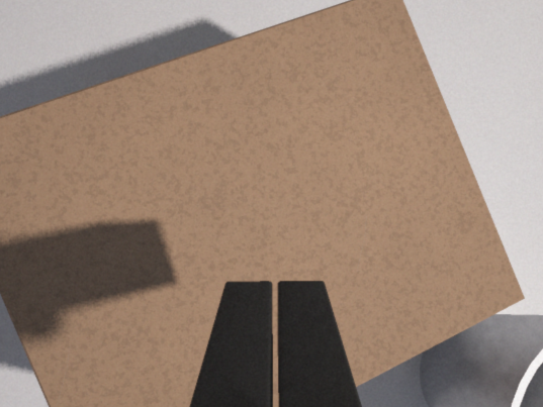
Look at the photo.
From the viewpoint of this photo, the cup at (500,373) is 17.1 cm away.
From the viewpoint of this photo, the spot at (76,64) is 22.2 cm away.
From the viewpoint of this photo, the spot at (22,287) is 12.0 cm away.
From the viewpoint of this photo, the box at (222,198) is 13.1 cm away.
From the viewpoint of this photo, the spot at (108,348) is 12.3 cm away.
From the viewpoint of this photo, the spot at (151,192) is 12.7 cm away.
